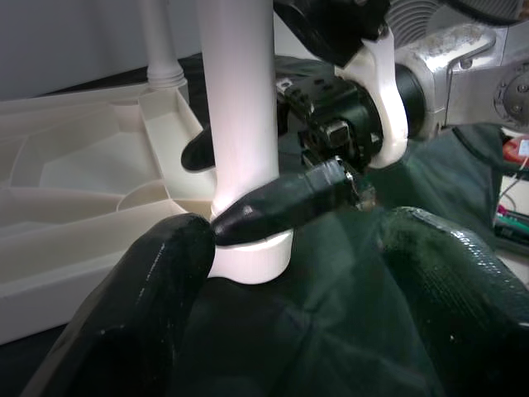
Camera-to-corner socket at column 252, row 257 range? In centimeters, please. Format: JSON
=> {"answer_cm": 18}
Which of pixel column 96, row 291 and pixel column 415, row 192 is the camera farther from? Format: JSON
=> {"answer": "pixel column 415, row 192"}
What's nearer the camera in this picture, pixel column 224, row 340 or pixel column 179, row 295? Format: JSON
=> {"answer": "pixel column 179, row 295"}
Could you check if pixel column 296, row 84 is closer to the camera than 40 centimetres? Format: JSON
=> {"answer": true}
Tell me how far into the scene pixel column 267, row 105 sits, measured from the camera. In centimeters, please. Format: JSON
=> {"answer_cm": 15}
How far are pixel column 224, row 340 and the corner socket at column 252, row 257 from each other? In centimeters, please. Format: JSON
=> {"answer_cm": 4}
